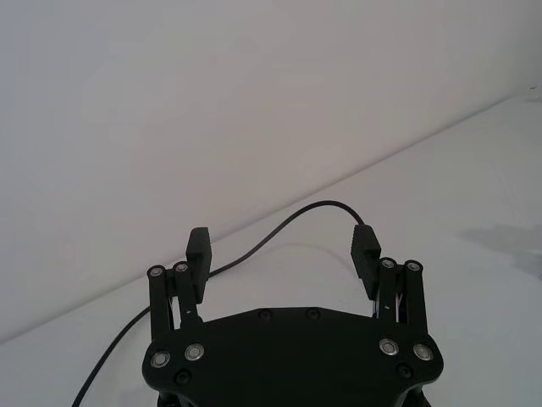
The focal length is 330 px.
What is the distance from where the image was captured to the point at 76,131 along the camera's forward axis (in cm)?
32.3

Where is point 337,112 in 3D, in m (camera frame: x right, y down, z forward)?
(0.096, -0.132, 0.476)

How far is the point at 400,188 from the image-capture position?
491mm

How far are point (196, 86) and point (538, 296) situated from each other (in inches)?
15.24

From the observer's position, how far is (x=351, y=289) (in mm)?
341

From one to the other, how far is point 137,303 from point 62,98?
9.16 inches

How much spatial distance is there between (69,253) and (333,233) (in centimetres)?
30.5

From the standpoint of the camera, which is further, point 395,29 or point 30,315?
point 395,29

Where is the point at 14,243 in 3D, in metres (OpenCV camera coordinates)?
(-0.253, 0.038, 0.327)

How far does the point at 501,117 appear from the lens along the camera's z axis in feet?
2.12

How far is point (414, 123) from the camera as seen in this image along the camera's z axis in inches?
22.49

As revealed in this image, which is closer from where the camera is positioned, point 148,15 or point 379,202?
point 148,15

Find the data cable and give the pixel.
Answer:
(326, 204)

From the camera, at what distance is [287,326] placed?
114mm

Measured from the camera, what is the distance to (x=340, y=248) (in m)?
0.40

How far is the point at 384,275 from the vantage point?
0.490 feet

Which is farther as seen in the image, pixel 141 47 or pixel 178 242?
pixel 178 242

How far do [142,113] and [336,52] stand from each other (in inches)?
10.38
